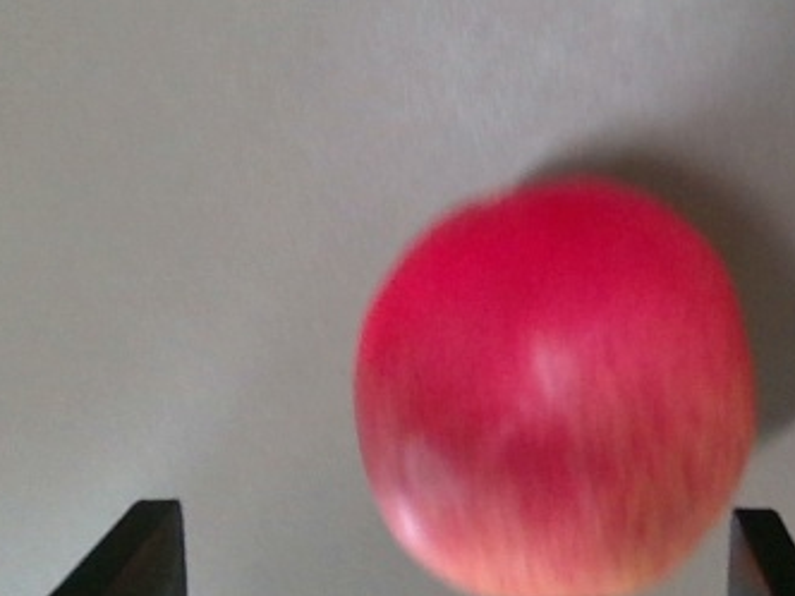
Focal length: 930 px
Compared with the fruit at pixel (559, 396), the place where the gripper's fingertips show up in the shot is lower.
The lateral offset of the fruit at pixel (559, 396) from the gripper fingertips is 1.6 centimetres to the right.
